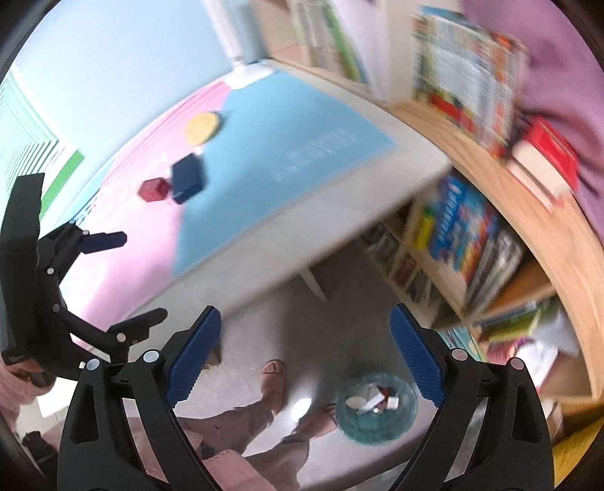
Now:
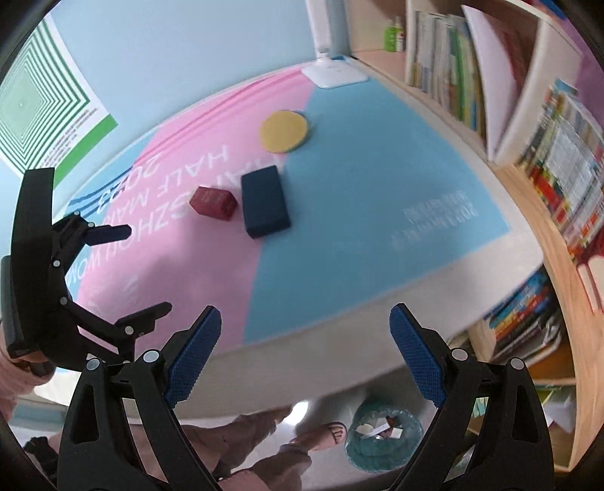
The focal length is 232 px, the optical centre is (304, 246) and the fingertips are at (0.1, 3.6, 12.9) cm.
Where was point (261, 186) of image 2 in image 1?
[183, 167]
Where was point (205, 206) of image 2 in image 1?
[148, 192]
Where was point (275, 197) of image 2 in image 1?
[192, 171]
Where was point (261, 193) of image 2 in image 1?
[183, 172]
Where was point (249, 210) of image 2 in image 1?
[176, 186]
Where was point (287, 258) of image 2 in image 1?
[201, 210]
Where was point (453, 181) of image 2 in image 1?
[334, 123]
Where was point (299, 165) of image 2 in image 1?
[213, 147]
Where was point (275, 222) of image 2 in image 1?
[191, 186]
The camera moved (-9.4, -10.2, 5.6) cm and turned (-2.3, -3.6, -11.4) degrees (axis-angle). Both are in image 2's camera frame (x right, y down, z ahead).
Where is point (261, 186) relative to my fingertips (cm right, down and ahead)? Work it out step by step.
In image 1: (183, 167)
Lens distortion: too large to triangulate
Estimated depth ≈ 27.7 cm
Right of the camera ≈ -5.4 cm
Down from the camera ≈ -7.5 cm
From the fingertips = (right, down, depth) − fingertips = (-5.4, -7.5, 27.7) − (0.1, 3.6, 12.9) = (-5.5, -11.1, 14.8) cm
Between the fingers? no
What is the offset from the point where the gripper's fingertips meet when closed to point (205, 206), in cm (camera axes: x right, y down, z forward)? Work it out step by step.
In image 1: (148, 192)
Lens distortion: too large to triangulate
Estimated depth ≈ 27.1 cm
Right of the camera ≈ -12.5 cm
Down from the camera ≈ -5.0 cm
From the fingertips = (right, down, depth) − fingertips = (-12.5, -5.0, 27.1) − (0.1, 3.6, 12.9) = (-12.6, -8.6, 14.2) cm
Between the fingers? no
